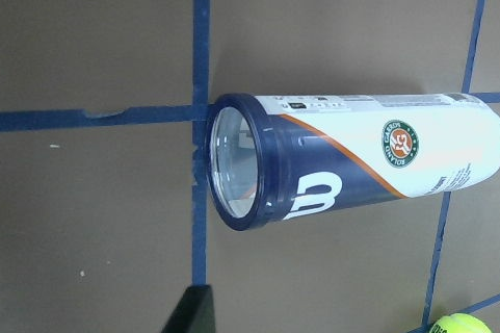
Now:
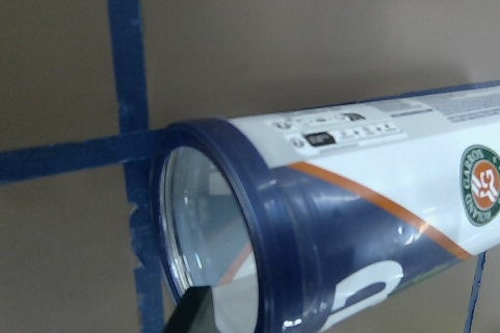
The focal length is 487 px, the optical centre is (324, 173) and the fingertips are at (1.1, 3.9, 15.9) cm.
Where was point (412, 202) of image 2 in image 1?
[347, 143]
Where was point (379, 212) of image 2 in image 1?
[326, 144]
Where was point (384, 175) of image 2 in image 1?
[331, 126]
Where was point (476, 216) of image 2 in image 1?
[393, 160]
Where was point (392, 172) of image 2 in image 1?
[337, 125]
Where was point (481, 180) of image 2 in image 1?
[397, 139]
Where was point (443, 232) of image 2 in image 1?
[368, 164]
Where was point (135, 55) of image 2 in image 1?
[204, 61]
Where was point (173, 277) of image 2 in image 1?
[213, 185]
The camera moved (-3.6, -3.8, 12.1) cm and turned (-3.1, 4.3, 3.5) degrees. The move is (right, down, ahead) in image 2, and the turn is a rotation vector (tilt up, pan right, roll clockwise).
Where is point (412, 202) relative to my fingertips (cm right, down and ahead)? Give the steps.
Match in image 1: (347, 143)
Lens distortion: small
Without the rotation = (347, 143) rotated by (3.1, -4.3, -3.5) degrees = (308, 116)
Parallax in x = 308 - 412 = -104 px
Pixels from centre = 308 - 324 = -16 px
Depth = (focal length · move right - pixels from centre · move ahead) / parallax = (487 · (-3.6) - (-16) · 12.1) / (-104) = (-1753.2 - (-193.6)) / (-104) = -1559.6 / (-104) = 15.0 cm
Right of the camera = (x - centre x) · depth / focal length = (412 - 324) · 15.0 / 487 = 2.7 cm
Down from the camera = (y - centre y) · depth / focal length = (202 - 173) · 15.0 / 487 = 0.9 cm
From the fingertips = (right, down, depth) - fingertips = (2.7, 0.9, 15.0) - (1.1, 3.9, 15.9) = (1.6, -3.0, -0.9) cm
Would the fingertips close on that exact spot? no
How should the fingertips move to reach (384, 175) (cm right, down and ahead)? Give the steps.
Match in image 1: (331, 126)
Lens distortion: small
Without the rotation = (331, 126) rotated by (3.1, -4.3, -3.5) degrees = (291, 100)
Parallax in x = 291 - 384 = -93 px
Pixels from centre = 291 - 324 = -33 px
Depth = (focal length · move right - pixels from centre · move ahead) / parallax = (487 · (-3.6) - (-33) · 12.1) / (-93) = (-1753.2 - (-399.3)) / (-93) = -1353.9 / (-93) = 14.6 cm
Right of the camera = (x - centre x) · depth / focal length = (384 - 324) · 14.6 / 487 = 1.8 cm
Down from the camera = (y - centre y) · depth / focal length = (175 - 173) · 14.6 / 487 = 0.1 cm
From the fingertips = (right, down, depth) - fingertips = (1.8, 0.1, 14.6) - (1.1, 3.9, 15.9) = (0.7, -3.8, -1.3) cm
Would the fingertips close on that exact spot? no
